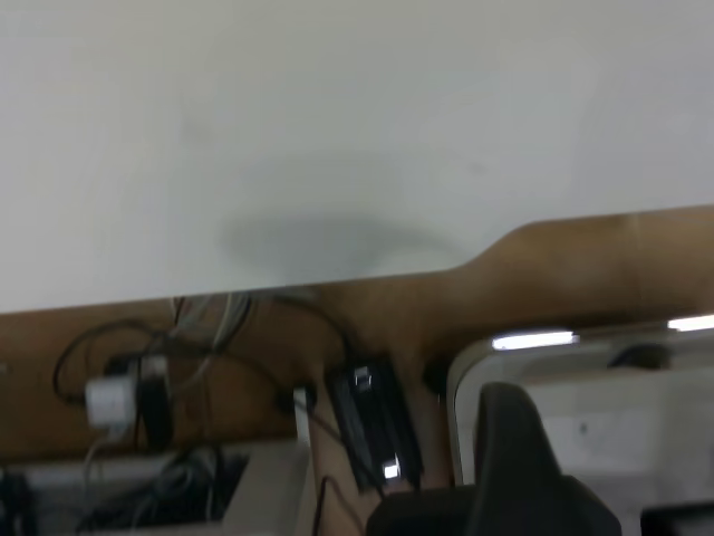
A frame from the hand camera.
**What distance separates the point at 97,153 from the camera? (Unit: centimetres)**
Depth: 42.1 cm.

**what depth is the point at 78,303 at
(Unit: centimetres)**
Maybe 43.0 cm.

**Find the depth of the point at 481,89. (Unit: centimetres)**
The point at 481,89 sits about 41.8 cm away.

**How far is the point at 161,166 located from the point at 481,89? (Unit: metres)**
They're about 0.201 m apart.

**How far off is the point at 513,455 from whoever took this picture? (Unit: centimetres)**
About 9.3 cm.

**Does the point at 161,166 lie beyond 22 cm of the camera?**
Yes.

